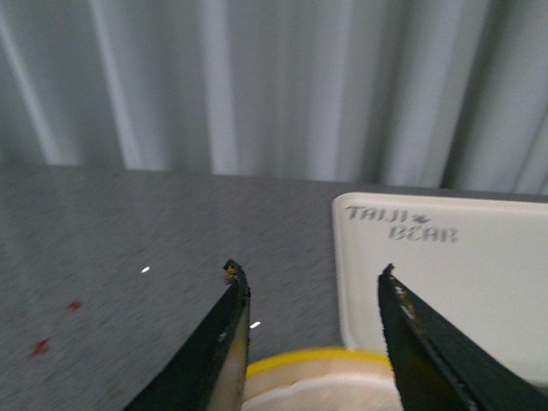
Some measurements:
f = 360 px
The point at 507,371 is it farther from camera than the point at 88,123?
nope
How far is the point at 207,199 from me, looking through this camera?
51.9 cm
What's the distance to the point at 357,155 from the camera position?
55.5 cm
